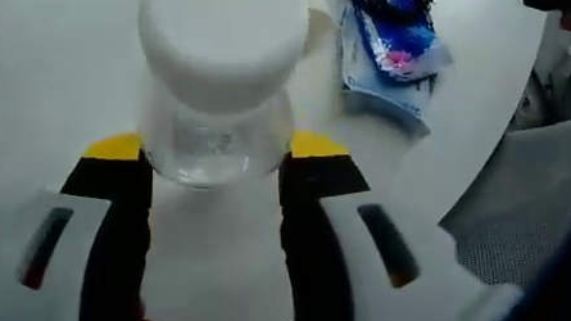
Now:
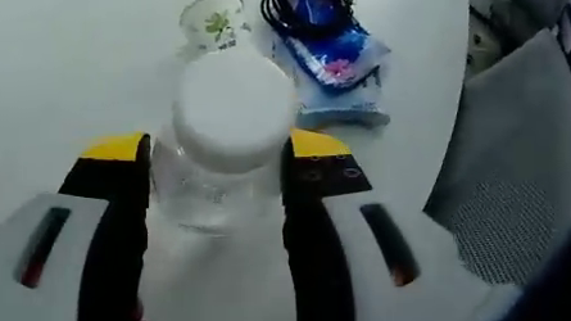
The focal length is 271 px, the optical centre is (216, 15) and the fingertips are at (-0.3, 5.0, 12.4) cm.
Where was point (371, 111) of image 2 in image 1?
[415, 116]
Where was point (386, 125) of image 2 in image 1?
[424, 137]
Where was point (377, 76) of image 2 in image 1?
[432, 84]
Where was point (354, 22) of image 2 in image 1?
[428, 20]
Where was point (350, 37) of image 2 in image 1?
[420, 33]
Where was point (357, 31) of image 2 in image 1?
[428, 30]
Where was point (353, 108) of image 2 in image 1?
[400, 105]
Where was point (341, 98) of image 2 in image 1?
[393, 90]
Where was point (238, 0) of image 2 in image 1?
out of view
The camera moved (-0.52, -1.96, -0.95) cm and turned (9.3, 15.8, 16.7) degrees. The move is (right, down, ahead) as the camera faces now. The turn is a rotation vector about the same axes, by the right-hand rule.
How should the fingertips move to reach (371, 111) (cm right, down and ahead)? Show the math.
In image 1: (415, 116)
Lens distortion: too large to triangulate
Estimated depth ~ 21.9 cm
Right of the camera ~ 15.0 cm
Down from the camera ~ 9.2 cm
From the fingertips = (right, down, depth) - fingertips = (15.0, 9.2, 21.9) - (-0.3, 5.0, 12.4) = (15.3, 4.2, 9.5) cm
If I closed now, would that point be between the fingertips? no
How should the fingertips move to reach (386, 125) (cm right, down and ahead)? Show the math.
In image 1: (424, 137)
Lens distortion: too large to triangulate
Estimated depth ~ 22.6 cm
Right of the camera ~ 17.9 cm
Down from the camera ~ 11.5 cm
From the fingertips = (right, down, depth) - fingertips = (17.9, 11.5, 22.6) - (-0.3, 5.0, 12.4) = (18.2, 6.5, 10.2) cm
If I closed now, would that point be between the fingertips? no
